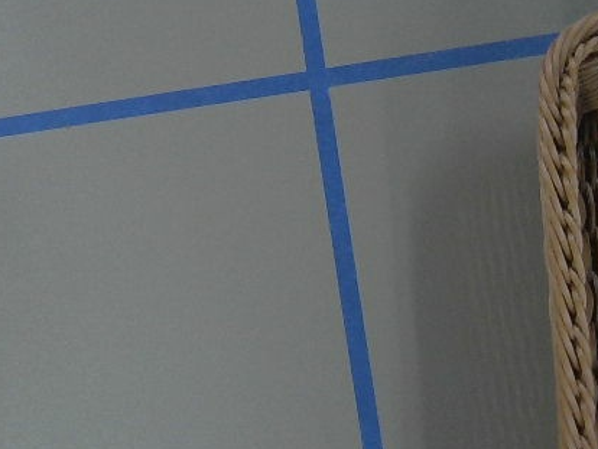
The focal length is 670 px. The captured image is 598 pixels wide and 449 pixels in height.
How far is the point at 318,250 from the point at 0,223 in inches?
6.67

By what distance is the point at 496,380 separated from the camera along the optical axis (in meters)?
0.351

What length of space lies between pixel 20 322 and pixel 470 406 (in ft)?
0.779

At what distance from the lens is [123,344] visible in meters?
0.351

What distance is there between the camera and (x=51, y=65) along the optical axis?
1.138ft

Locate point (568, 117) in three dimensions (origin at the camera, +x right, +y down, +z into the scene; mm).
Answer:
(108, -43, 273)

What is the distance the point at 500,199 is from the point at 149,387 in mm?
206

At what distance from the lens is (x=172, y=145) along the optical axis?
1.143 ft

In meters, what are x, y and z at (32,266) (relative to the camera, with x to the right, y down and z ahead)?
(-0.141, 0.022, 0.350)

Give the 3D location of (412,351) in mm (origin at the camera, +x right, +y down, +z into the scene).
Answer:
(58, 65, 351)

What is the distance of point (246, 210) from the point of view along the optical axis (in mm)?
349

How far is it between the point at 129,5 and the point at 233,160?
10.0cm

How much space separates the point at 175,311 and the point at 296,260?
0.226 feet

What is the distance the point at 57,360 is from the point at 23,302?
0.035 m

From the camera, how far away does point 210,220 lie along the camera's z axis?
1.146 feet

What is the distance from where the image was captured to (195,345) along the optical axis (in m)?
0.351

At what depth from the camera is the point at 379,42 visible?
0.346m

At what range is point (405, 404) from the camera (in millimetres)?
352
